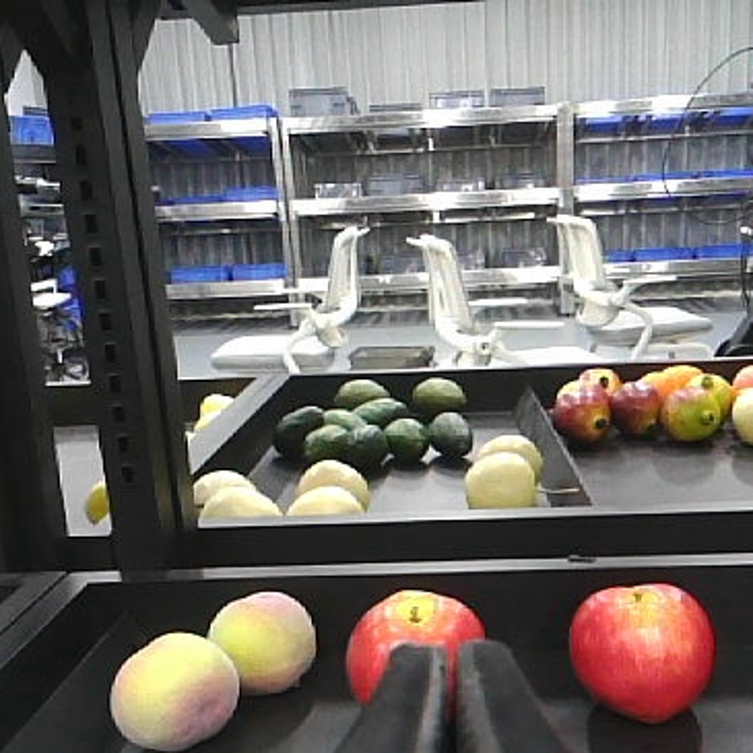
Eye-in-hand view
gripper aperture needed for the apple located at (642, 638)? Approx. 9.7cm.
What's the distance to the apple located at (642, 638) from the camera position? Approx. 67.5cm.
